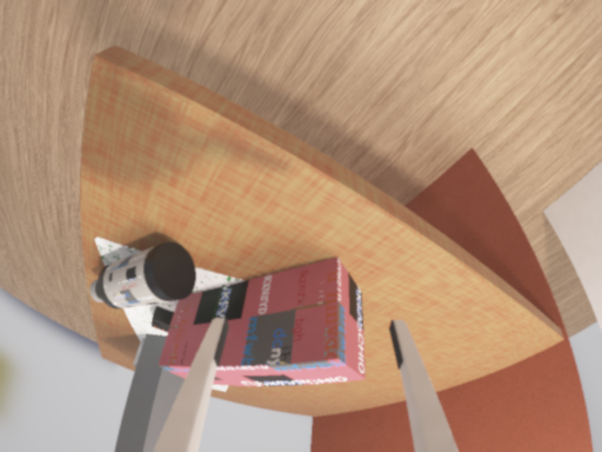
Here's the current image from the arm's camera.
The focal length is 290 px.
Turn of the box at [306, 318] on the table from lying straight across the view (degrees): 29 degrees
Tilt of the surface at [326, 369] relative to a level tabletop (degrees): 0 degrees
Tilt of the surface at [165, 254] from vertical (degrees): 0 degrees
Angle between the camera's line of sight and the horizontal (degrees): 44 degrees
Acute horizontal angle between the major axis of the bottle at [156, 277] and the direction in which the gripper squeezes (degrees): 25 degrees
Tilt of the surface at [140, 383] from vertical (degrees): 0 degrees
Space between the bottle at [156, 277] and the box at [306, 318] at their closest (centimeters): 4.1 cm
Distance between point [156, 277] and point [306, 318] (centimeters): 13.2 cm
